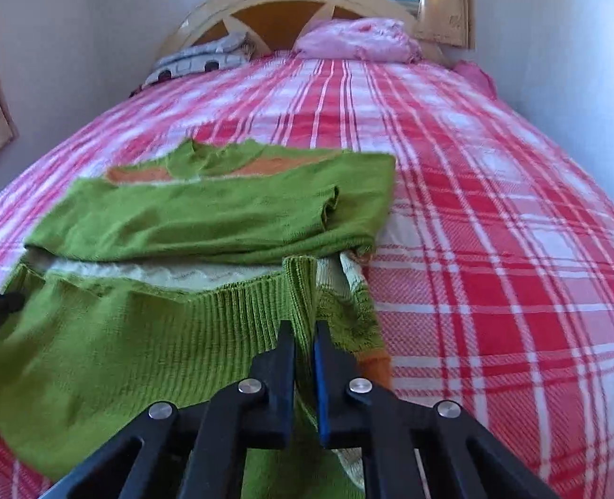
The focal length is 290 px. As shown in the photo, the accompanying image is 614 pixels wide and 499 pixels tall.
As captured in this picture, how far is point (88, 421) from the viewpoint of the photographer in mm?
110

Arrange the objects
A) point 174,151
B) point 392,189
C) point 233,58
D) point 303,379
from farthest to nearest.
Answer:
point 233,58, point 174,151, point 392,189, point 303,379

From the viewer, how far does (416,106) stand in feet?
1.647

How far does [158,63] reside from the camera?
120.4 cm

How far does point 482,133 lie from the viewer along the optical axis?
1.316ft

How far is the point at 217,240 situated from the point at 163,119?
1.792 feet

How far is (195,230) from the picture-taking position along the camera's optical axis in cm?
21.8

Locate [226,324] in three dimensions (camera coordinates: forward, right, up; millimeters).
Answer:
(160, -46, -44)

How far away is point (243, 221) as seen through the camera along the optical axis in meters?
0.223

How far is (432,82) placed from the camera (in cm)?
71.3

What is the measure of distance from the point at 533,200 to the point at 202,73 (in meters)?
1.412

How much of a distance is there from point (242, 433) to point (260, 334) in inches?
3.67

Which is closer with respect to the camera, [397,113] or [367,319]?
[367,319]

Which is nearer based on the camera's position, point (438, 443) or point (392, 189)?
point (438, 443)

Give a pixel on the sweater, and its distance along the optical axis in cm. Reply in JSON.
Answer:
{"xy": [212, 215], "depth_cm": 23.1}

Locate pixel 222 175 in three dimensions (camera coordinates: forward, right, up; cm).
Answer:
(31.1, -9.4, 8.3)

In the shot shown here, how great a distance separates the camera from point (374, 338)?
0.147 m

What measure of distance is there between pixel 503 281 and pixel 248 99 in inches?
24.53
